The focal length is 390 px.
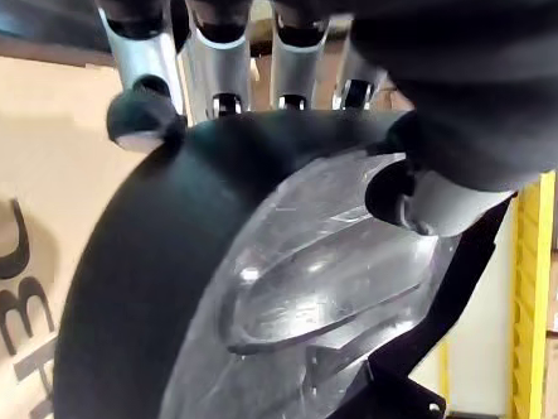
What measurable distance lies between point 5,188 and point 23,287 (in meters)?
0.068

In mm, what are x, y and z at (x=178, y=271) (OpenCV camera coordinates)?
(-24, 15, 93)

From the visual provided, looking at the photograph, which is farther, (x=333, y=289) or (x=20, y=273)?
(x=20, y=273)

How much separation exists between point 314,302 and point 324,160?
0.097m

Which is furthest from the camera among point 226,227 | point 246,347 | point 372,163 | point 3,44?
point 3,44

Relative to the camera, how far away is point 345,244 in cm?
19.2

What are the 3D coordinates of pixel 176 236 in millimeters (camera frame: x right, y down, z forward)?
(-26, 7, 98)

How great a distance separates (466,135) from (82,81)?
0.339 metres

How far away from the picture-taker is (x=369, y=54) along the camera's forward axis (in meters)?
0.072

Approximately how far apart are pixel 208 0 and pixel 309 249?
0.370 feet

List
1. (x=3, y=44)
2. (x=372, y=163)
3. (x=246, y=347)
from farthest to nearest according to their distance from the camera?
(x=3, y=44), (x=246, y=347), (x=372, y=163)

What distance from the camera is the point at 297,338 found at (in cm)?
17.7

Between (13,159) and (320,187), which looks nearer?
(320,187)

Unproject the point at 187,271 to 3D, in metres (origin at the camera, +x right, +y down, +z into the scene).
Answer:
(-0.022, 0.015, 0.092)

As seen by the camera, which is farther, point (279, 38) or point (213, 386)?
point (213, 386)

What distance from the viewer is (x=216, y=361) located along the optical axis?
17.8 cm

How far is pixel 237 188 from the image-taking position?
97mm

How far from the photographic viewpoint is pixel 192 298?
0.089 meters

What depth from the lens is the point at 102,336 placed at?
0.102m

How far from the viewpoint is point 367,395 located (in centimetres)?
30.9

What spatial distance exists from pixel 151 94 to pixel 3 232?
20.5cm

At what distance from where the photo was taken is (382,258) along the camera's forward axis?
0.726ft

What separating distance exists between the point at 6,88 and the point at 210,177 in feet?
0.792
